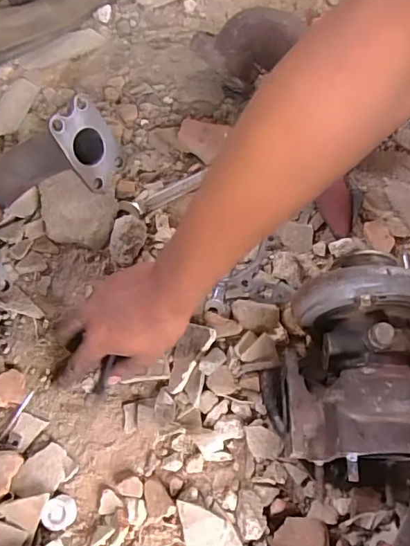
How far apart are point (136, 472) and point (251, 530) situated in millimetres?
120

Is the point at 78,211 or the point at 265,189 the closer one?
the point at 265,189

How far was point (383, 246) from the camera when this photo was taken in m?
0.541

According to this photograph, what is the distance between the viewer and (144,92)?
620mm

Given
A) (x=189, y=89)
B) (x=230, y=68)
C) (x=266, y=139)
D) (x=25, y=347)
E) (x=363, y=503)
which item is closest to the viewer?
(x=266, y=139)

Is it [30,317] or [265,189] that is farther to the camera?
[30,317]

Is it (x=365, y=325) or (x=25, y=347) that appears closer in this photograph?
(x=365, y=325)

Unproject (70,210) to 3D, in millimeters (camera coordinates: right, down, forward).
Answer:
(-145, -67, 526)

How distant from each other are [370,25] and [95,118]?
0.309m

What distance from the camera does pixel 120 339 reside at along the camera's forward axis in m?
0.428

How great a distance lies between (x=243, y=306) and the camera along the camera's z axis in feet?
1.643

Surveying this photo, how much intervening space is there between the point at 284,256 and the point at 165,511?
286mm

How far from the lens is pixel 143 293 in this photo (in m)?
0.423

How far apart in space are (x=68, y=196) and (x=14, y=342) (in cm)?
16.6

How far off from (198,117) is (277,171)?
340 millimetres

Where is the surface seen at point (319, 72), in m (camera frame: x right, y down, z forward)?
(0.061, -0.107, 0.260)

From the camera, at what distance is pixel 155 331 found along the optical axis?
1.406ft

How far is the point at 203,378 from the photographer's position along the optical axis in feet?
1.575

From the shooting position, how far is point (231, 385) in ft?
1.613

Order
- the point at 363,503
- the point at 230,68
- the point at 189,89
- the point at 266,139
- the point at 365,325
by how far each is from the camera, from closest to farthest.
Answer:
the point at 266,139 → the point at 365,325 → the point at 363,503 → the point at 230,68 → the point at 189,89

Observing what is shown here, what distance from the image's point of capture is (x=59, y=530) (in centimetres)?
44.5

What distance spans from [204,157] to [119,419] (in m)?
0.305

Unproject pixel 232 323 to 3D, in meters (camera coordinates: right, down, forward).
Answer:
(0.028, 0.052, 0.498)
